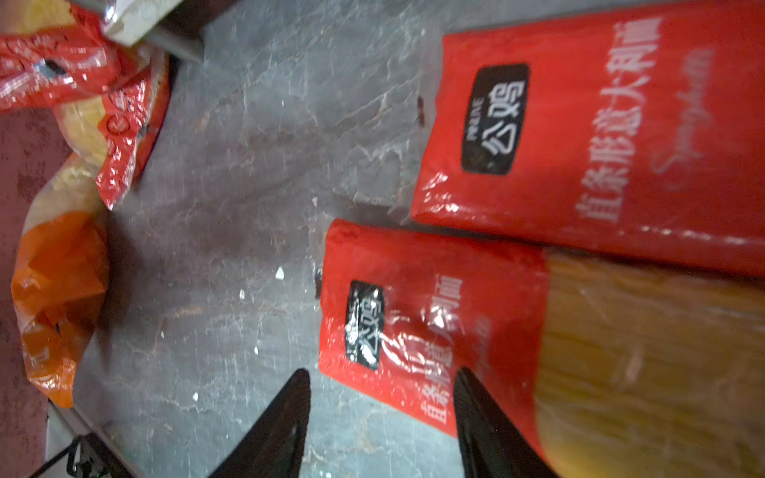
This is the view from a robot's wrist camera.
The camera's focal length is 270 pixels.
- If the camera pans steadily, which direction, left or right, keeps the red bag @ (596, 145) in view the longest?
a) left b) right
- b
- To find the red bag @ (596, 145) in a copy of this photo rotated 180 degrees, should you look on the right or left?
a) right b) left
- b
